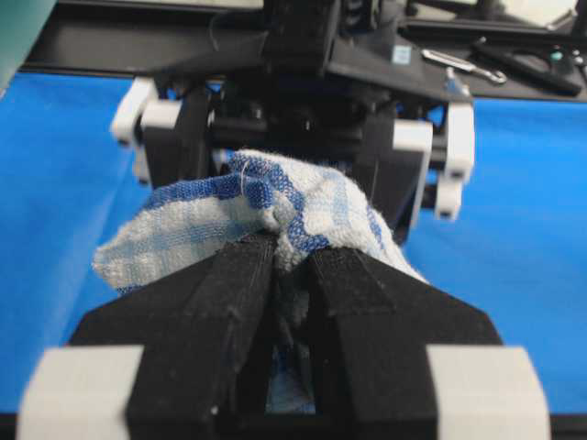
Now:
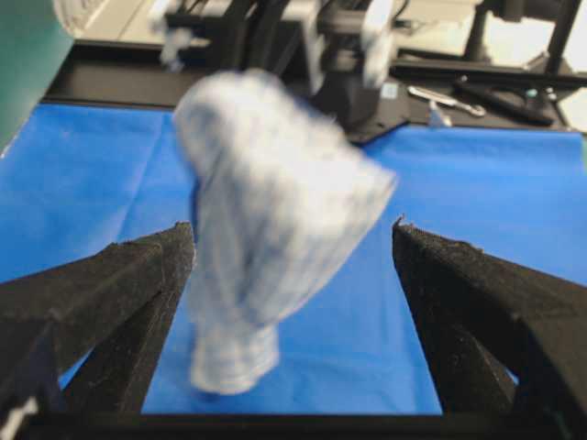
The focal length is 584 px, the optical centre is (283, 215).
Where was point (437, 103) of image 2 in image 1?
[453, 69]
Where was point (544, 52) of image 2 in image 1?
[571, 10]
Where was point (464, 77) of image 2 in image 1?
[483, 38]
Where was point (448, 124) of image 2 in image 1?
[467, 93]
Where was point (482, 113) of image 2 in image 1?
[503, 80]
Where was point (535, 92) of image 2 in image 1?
[560, 55]
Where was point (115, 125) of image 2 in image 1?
[100, 96]
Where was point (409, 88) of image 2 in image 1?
[423, 51]
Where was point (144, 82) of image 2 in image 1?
[133, 46]
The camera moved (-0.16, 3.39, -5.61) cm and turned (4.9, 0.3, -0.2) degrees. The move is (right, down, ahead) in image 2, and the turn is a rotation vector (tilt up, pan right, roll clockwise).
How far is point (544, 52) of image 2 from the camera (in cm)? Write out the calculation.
In image 1: (571, 10)
Lens distortion: small
With the camera's turn undone = (571, 10) rotated by (-4.9, -0.3, 0.2) degrees = (561, 66)
Parallax in x = 561 - 544 = 17 px
Pixels from centre = 561 - 283 = 278 px
Depth = (focal length * move right - pixels from centre * move ahead) / parallax = (584 * (-0.16) - 278 * (-5.61)) / 17 = (-93.44 - (-1559.58)) / 17 = 1466.14 / 17 = 86.2 cm
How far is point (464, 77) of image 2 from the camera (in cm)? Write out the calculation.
In image 1: (483, 38)
Lens distortion: small
With the camera's turn undone = (483, 38) rotated by (-4.9, -0.3, 0.2) degrees = (476, 92)
Parallax in y = 92 - 77 = 15 px
Pixels from centre = 92 - 215 = -123 px
Depth = (focal length * move down - pixels from centre * move ahead) / parallax = (584 * 3.39 - (-123) * (-5.61)) / 15 = (1979.76 - 690.03) / 15 = 1289.73 / 15 = 86.0 cm
